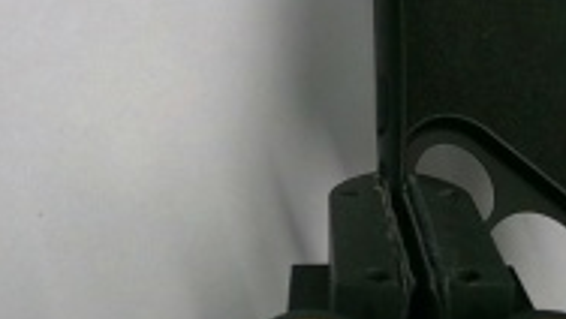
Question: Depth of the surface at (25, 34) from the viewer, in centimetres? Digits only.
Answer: 14

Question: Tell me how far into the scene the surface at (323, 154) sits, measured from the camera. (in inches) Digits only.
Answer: 6

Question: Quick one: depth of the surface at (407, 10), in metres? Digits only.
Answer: 0.12

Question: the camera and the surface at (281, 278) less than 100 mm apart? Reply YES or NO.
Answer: NO

